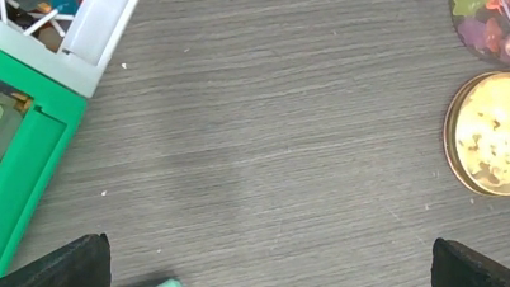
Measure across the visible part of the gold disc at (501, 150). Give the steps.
True size ≈ 8.1 cm
Edges: (501, 73), (501, 194)
Size in pixels = 194 − 73 = 121 px
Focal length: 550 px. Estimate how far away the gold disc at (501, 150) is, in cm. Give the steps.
Depth = focal length × true size ÷ size in pixels = 550 × 8.1 ÷ 121 = 36.8 cm
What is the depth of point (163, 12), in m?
0.314
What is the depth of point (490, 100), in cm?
35.9
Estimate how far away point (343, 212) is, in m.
0.349
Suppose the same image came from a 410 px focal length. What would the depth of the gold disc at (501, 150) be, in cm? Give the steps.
Depth = focal length × true size ÷ size in pixels = 410 × 8.1 ÷ 121 = 27.4 cm
